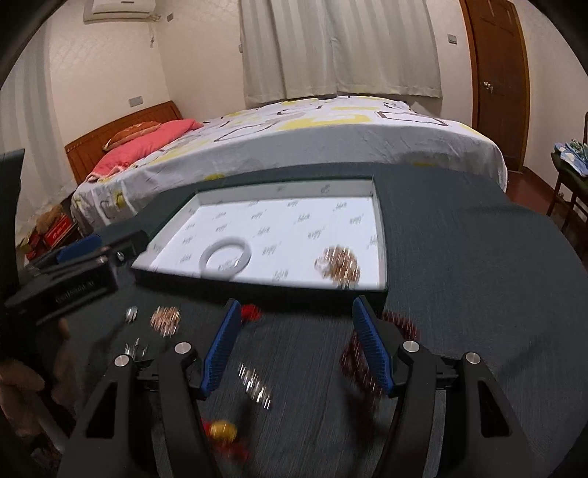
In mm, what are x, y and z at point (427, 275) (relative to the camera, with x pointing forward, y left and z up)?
(202, -133, -30)

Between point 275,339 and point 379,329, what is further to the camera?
point 275,339

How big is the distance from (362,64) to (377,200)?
1711 millimetres

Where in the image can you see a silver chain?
[255, 386]

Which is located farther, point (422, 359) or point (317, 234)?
point (317, 234)

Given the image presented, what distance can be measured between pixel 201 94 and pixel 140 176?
160.4 cm

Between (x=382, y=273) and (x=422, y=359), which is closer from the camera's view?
(x=422, y=359)

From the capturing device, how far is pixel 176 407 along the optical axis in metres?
0.04

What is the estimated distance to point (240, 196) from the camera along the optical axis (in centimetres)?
38.3

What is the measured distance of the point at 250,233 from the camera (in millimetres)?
310

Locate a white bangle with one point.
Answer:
[225, 257]

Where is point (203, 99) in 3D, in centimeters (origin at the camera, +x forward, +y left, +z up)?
(171.7, 91.1, 143.4)

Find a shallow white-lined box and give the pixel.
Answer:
(379, 235)

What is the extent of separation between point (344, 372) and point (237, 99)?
2198 millimetres

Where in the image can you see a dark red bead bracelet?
[355, 359]

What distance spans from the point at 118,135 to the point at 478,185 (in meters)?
1.82

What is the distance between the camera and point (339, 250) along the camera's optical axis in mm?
246

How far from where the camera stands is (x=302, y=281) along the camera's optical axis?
22.7 cm

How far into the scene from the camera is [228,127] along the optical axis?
966mm

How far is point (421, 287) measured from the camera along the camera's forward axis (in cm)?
19.3

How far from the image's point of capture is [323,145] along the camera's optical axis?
509 millimetres
